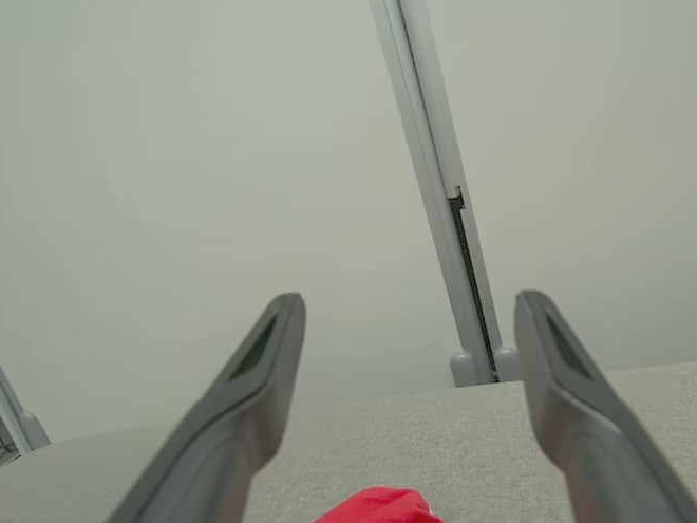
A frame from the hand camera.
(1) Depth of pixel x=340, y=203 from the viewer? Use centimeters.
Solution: Maybe 76.7 centimeters.
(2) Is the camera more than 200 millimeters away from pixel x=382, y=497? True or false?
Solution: true
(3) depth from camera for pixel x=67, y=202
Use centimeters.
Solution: 89.2 centimeters or so.
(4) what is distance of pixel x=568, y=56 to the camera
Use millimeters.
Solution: Roughly 604 millimeters from the viewpoint.
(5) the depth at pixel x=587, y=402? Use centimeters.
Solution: The depth is 7.5 centimeters.
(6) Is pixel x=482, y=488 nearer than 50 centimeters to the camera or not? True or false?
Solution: true
